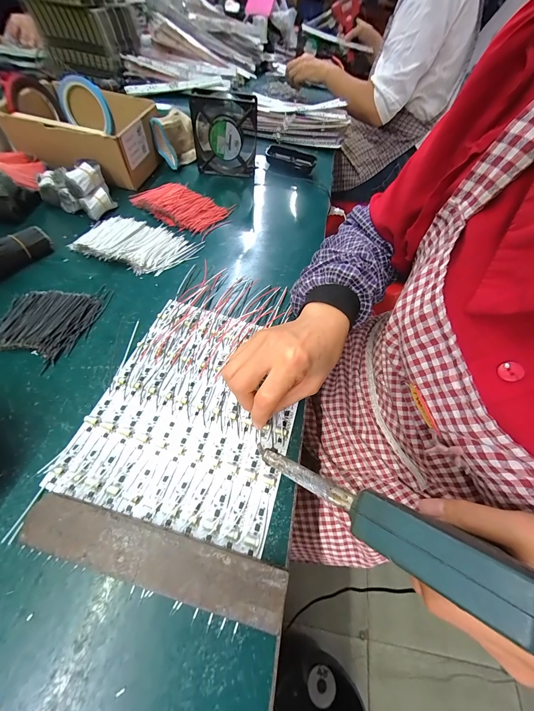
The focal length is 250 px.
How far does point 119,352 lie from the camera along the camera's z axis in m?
0.295

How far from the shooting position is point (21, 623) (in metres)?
0.172

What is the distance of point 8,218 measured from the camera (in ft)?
1.332

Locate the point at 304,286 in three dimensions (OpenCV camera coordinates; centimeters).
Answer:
(4.4, -8.3, 29.8)

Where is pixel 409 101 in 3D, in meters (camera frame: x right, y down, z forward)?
(0.438, -0.782, 0.771)

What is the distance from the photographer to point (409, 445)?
0.921 ft

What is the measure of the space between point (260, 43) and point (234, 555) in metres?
1.573

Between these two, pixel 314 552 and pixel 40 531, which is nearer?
pixel 40 531

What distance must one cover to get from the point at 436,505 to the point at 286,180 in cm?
60.6

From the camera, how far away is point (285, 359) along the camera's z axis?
201 mm

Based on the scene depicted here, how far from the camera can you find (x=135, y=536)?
0.188m

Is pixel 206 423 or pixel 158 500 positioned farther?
pixel 206 423

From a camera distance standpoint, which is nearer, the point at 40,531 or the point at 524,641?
the point at 524,641

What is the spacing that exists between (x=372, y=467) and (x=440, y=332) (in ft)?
0.647

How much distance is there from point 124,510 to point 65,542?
0.039m

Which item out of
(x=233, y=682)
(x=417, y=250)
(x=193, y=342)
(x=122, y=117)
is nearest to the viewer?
(x=233, y=682)

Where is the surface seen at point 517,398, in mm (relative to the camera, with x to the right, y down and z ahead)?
(158, 28, 158)

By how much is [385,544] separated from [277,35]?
5.431 ft

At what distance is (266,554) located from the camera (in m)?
0.203

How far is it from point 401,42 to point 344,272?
0.885 meters

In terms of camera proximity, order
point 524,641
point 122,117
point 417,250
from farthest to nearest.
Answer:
point 122,117, point 417,250, point 524,641

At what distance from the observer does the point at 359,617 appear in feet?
2.330

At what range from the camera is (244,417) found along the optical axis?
25.5cm
